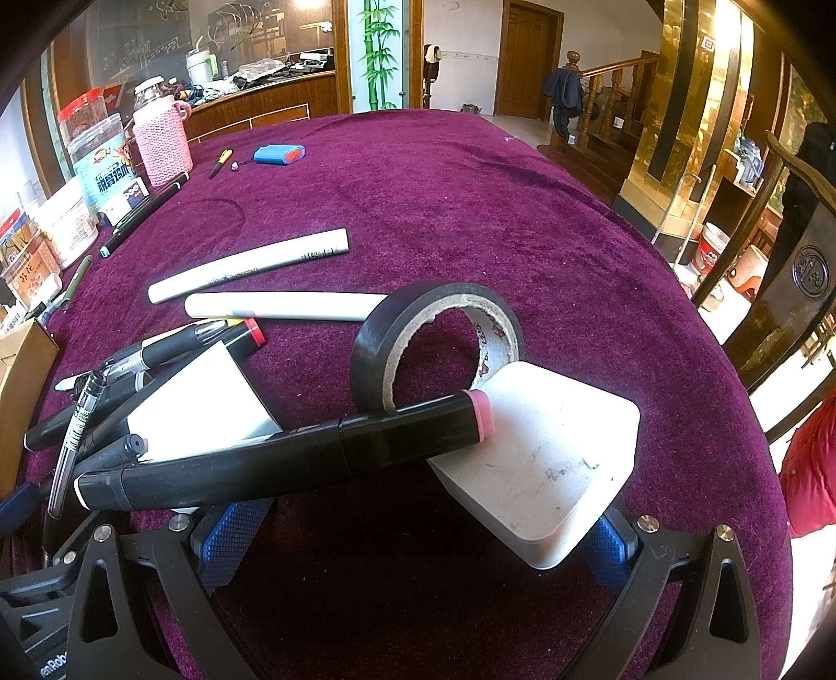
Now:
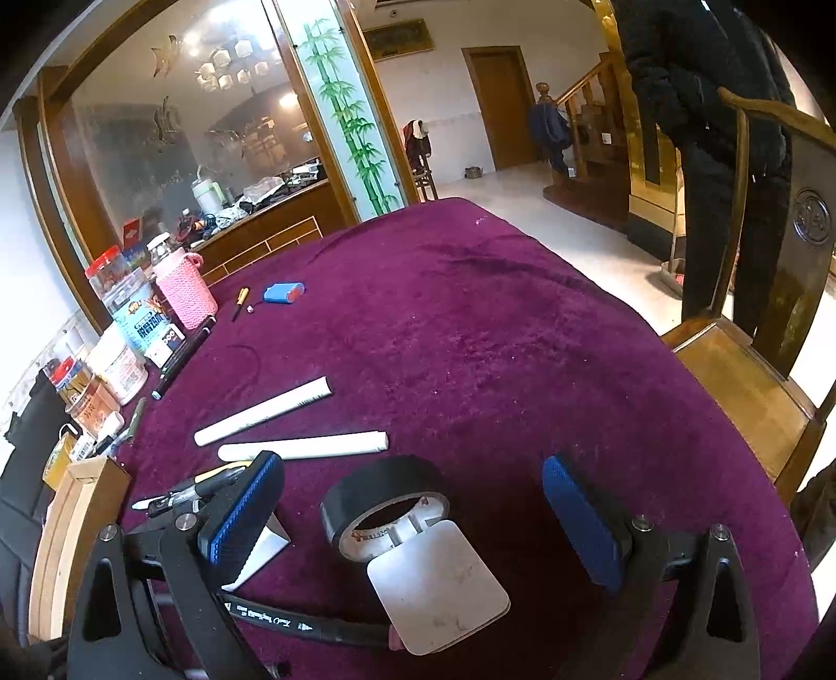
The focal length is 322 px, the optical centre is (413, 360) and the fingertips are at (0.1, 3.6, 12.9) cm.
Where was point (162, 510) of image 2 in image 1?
[94, 389]
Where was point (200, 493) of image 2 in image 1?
[148, 361]
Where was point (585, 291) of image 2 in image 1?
[626, 230]
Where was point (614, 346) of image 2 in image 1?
[660, 285]
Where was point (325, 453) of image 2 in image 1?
[339, 315]
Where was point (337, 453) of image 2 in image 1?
[357, 317]
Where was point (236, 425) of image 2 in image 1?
[209, 277]
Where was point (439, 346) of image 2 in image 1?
[481, 229]
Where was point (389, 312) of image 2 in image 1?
[413, 187]
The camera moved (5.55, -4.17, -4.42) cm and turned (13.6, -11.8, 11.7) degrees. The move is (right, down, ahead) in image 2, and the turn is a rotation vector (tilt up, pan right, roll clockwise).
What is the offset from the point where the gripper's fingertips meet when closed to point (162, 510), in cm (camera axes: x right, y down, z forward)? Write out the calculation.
Match in image 1: (94, 389)
Lens distortion: too large to triangulate
Estimated depth ≈ 18.2 cm
Right of the camera ≈ -20.6 cm
Down from the camera ≈ 12.4 cm
From the fingertips = (right, down, depth) - fingertips = (-20.6, 12.4, 18.2) - (0.1, 3.6, 12.9) = (-20.7, 8.8, 5.3) cm
Is that point where the fingertips would close? no
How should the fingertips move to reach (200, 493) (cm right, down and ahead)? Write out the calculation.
Match in image 1: (148, 361)
Lens distortion: too large to triangulate
Estimated depth ≈ 18.1 cm
Right of the camera ≈ -15.4 cm
Down from the camera ≈ 9.7 cm
From the fingertips = (right, down, depth) - fingertips = (-15.4, 9.7, 18.1) - (0.1, 3.6, 12.9) = (-15.5, 6.1, 5.2) cm
Is that point where the fingertips would close? no
